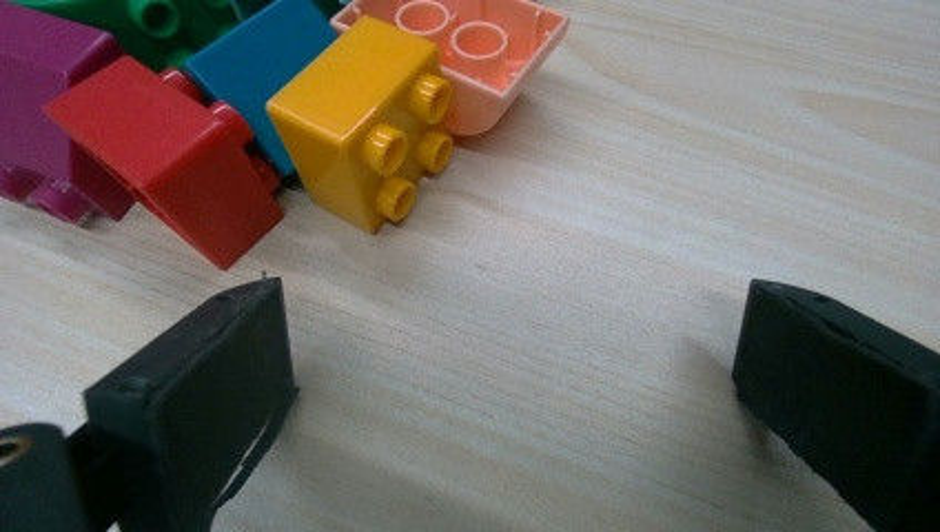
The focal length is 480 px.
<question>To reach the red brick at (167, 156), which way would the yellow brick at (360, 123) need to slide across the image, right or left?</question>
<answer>left</answer>
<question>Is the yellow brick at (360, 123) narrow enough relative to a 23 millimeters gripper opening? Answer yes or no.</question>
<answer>no</answer>
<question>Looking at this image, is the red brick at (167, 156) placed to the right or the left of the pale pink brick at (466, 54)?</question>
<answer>left</answer>
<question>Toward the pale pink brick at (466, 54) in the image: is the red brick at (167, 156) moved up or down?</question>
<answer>up</answer>
